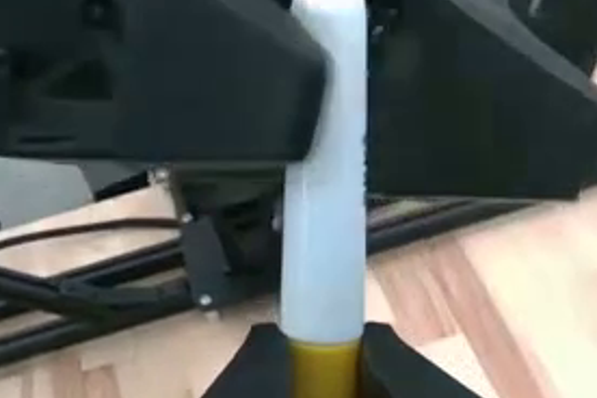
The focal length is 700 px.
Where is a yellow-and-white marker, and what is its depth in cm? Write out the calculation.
Position in the image: (325, 180)
Edges: (282, 263), (364, 264)
Apparent span = √((364 - 282)² + (264 - 263)²) = 82 px
Real span ≈ 1.2 cm
Distance from the camera = focal length · real span / apparent span = 700 · 1.2 / 82 = 10.2 cm
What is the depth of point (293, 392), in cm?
9.5
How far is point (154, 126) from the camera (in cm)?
10.4
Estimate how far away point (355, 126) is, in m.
0.101
